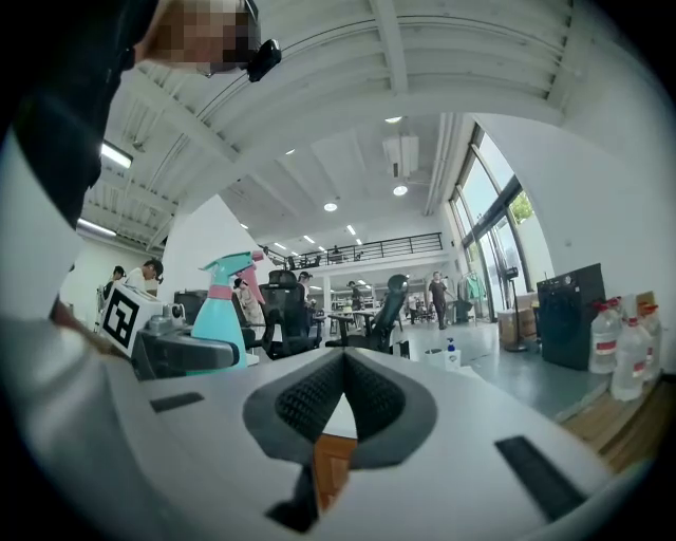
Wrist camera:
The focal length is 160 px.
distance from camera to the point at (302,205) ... 6.449 m
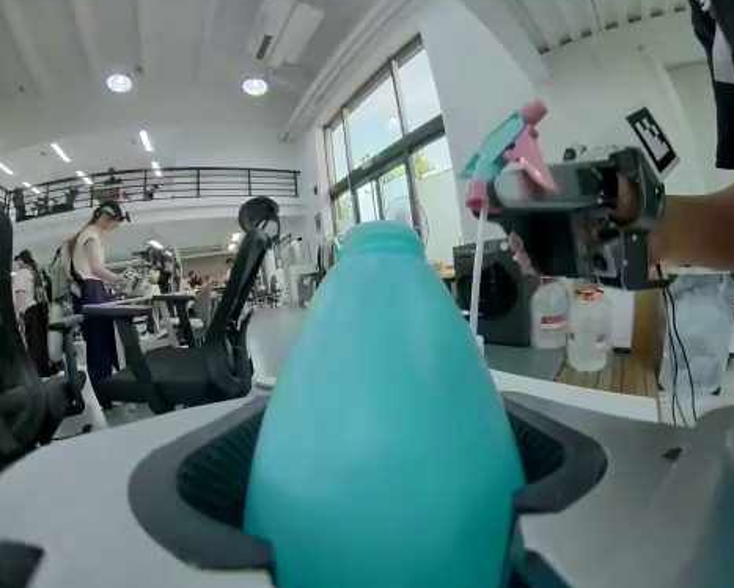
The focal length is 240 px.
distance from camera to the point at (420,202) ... 3.374 m
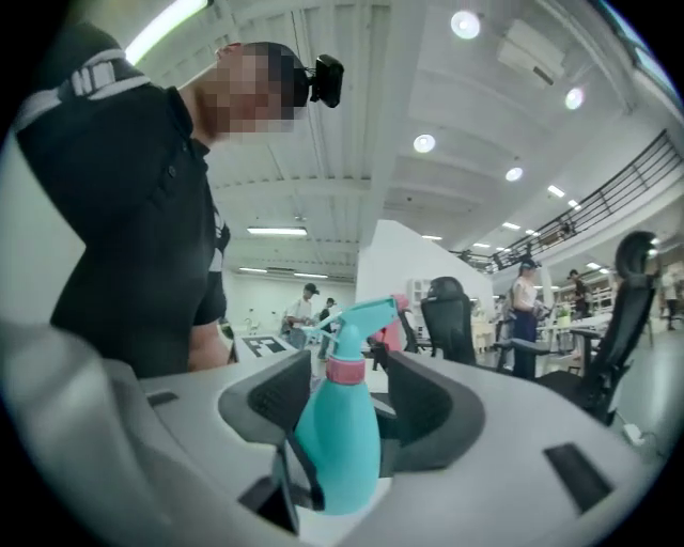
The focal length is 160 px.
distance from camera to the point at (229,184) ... 2.044 m
